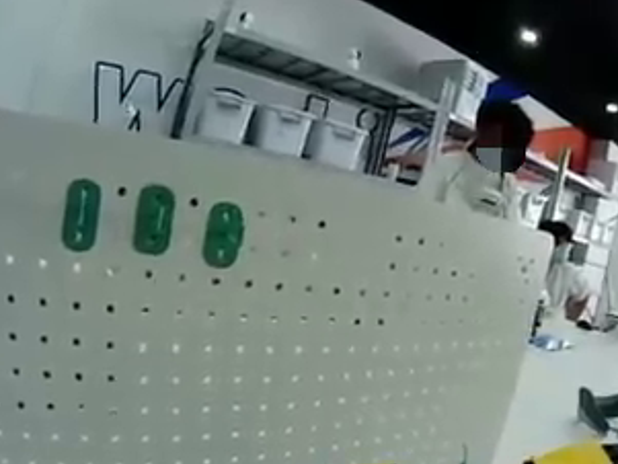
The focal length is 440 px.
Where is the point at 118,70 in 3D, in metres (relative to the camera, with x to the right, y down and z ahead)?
(-1.212, -0.933, 2.312)

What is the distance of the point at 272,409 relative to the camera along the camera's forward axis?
346 millimetres

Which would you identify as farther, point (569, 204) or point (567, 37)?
point (569, 204)

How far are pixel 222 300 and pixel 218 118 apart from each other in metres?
1.931

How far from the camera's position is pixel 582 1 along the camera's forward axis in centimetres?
236.3

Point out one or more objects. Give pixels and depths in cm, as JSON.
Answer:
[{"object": "mounting plate", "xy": [177, 374], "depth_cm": 30.7}]

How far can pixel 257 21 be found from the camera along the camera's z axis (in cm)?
262.1

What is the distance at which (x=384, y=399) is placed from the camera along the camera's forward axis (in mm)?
399

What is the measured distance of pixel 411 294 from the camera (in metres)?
0.391

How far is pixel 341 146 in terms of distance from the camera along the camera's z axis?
2.386 meters

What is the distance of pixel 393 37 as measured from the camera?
3073 millimetres

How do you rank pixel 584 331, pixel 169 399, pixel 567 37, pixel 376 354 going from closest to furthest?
pixel 169 399 → pixel 376 354 → pixel 584 331 → pixel 567 37

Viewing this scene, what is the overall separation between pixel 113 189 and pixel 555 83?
4.670 metres

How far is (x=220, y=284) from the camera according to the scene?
1.023 feet

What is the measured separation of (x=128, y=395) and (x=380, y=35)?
10.586 feet

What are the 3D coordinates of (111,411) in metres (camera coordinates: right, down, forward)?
(-0.160, 0.126, 0.288)

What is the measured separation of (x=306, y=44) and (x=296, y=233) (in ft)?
9.116
